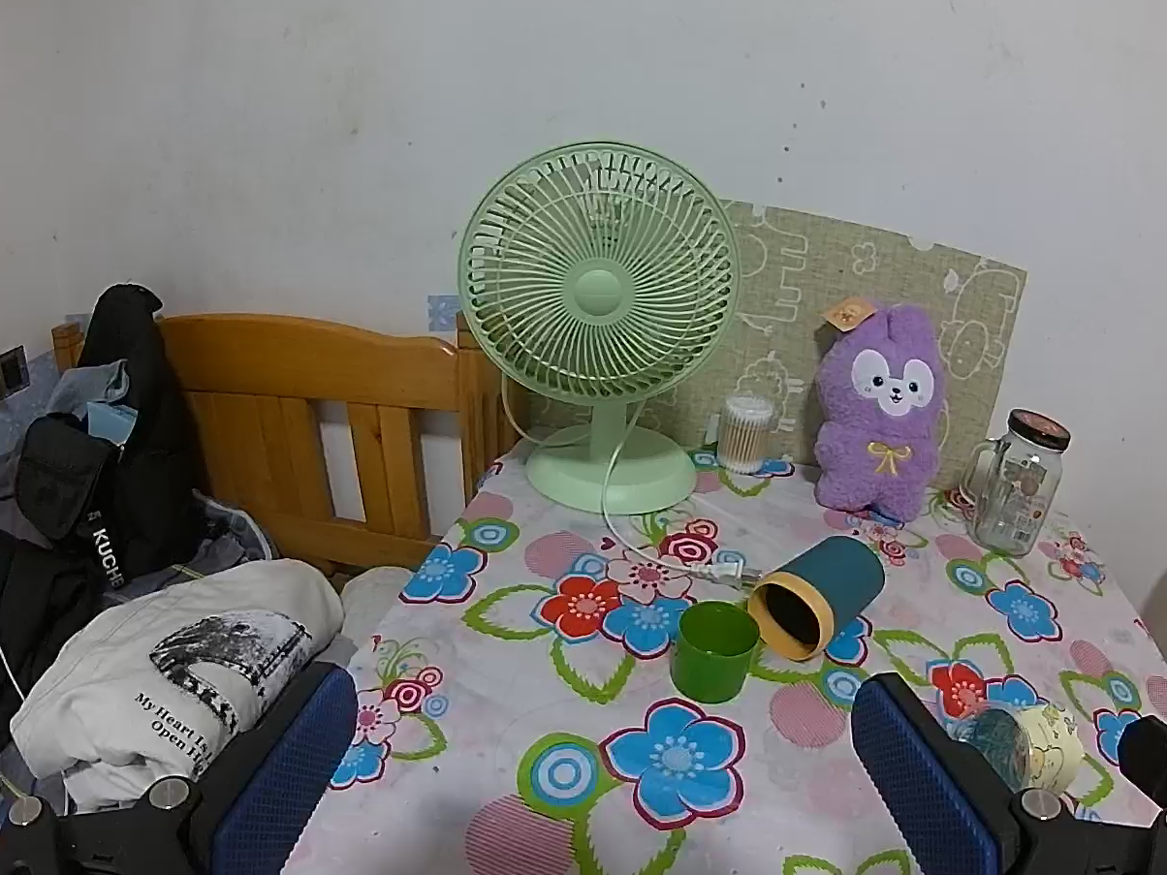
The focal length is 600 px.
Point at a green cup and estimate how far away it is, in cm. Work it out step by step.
Position in the image: (710, 623)
Endpoints: (675, 643), (750, 660)
Size in pixels = √((750 - 675)² + (660 - 643)²) = 77 px
Real size ≈ 4.7 cm
Depth = focal length · real size / size in pixels = 600 · 4.7 / 77 = 36.6 cm
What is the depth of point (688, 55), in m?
0.481
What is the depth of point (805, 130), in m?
0.499
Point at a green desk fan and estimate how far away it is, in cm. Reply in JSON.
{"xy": [597, 260], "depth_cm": 40.4}
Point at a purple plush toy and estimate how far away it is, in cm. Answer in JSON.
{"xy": [883, 378], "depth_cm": 53.7}
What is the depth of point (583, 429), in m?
0.653
